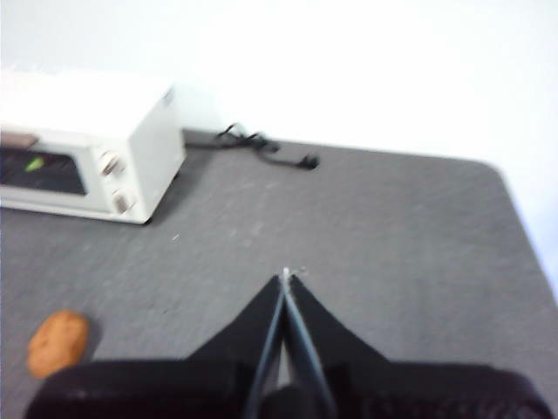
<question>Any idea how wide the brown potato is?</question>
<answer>A gripper closing on the brown potato needs an opening of about 2.5 in.</answer>
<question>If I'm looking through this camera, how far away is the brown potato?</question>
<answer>The brown potato sits 19.2 in from the camera.</answer>
